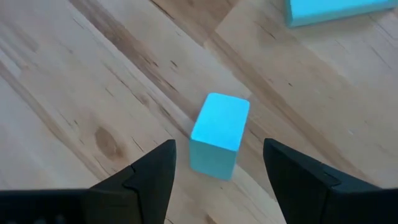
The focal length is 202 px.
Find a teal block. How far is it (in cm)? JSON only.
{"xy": [219, 133], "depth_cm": 12.3}
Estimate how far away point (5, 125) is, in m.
0.194
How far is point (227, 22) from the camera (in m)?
0.143
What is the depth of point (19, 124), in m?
0.190
